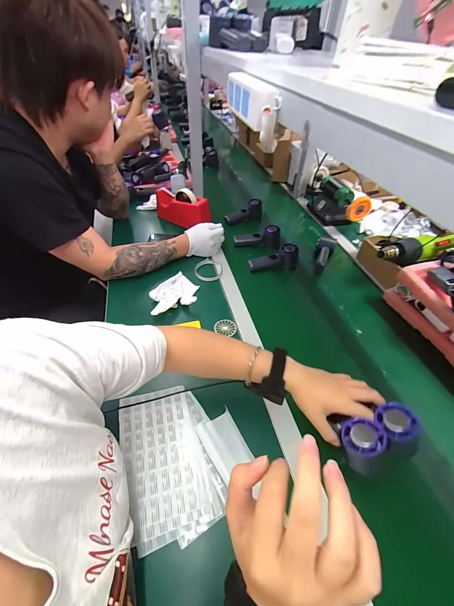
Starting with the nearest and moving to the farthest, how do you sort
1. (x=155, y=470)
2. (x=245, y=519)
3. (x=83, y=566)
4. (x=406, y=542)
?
(x=245, y=519)
(x=83, y=566)
(x=155, y=470)
(x=406, y=542)

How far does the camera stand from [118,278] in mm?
703

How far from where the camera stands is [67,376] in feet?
0.847

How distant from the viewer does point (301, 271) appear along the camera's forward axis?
868mm

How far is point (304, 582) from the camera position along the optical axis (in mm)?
157

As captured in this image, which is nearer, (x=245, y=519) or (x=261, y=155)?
(x=245, y=519)

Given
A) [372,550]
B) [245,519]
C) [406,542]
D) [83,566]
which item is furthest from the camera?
[406,542]

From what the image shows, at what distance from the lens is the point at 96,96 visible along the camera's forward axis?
57.3cm

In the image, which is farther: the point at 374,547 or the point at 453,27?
the point at 453,27

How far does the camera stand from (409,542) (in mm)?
467

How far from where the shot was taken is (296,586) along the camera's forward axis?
6.26 inches

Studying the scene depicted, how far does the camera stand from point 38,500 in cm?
22.1

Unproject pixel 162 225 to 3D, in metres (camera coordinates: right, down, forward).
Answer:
(-0.233, -0.279, 0.956)

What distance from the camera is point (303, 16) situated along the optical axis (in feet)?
2.323

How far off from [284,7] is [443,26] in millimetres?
500

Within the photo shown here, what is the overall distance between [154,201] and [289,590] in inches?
40.63

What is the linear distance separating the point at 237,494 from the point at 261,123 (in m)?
0.441

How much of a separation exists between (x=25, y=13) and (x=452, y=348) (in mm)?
1056

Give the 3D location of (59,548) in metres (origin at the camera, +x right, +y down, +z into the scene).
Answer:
(-0.147, 0.215, 0.232)

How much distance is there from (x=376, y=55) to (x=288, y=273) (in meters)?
0.623

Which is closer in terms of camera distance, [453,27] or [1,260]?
[453,27]

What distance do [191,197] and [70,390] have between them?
2.442ft

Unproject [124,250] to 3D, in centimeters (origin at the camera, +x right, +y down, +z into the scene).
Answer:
(-26.3, -13.5, 67.9)
